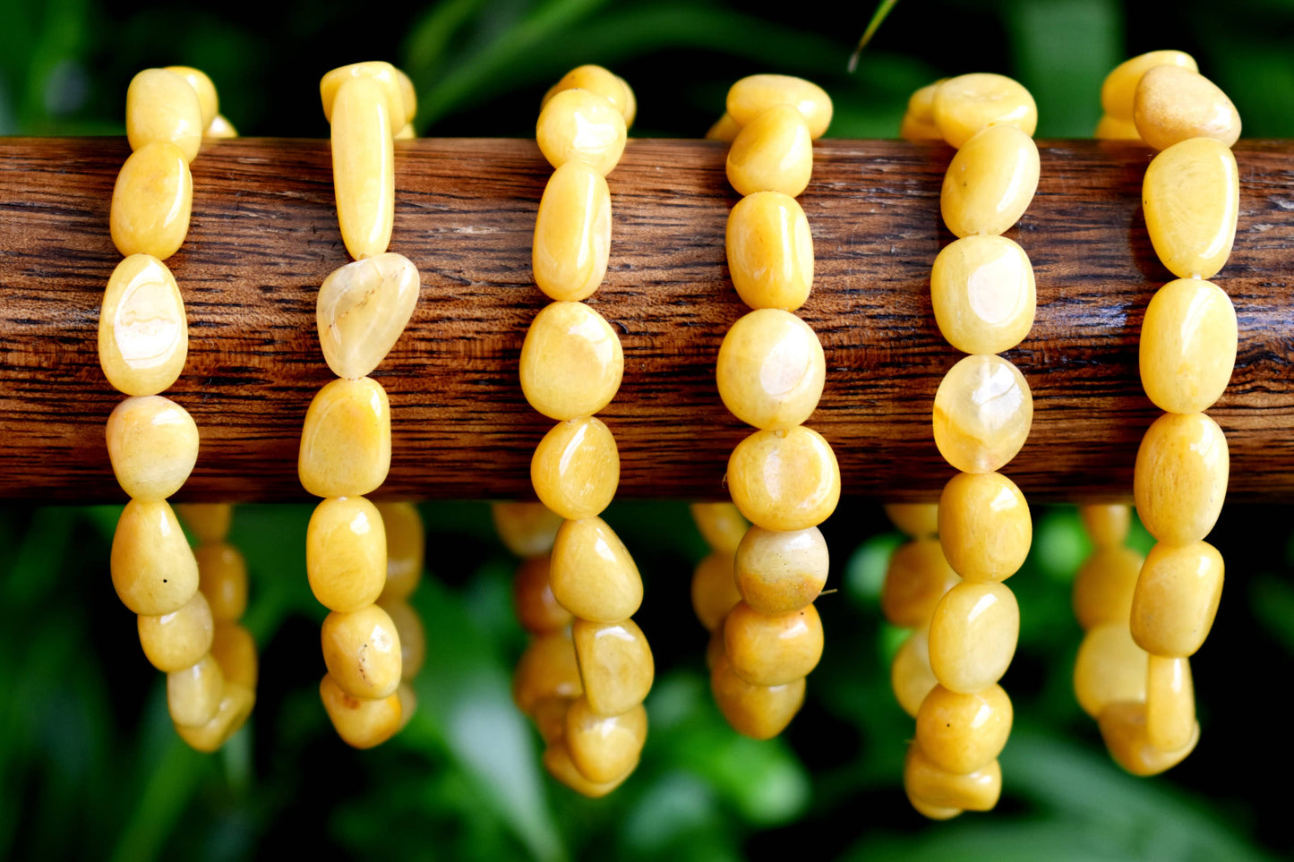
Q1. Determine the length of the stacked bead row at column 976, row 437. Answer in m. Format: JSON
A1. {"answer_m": 0.07}

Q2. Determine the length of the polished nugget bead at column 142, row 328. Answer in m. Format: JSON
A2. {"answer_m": 0.01}

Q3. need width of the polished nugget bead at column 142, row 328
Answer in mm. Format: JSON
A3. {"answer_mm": 7}

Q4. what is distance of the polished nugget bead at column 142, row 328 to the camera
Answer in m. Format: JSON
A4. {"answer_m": 0.11}

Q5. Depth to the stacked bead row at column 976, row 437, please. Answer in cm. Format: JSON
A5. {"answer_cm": 11}

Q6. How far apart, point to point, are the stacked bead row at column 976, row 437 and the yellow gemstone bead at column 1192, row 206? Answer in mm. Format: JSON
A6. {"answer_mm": 27}

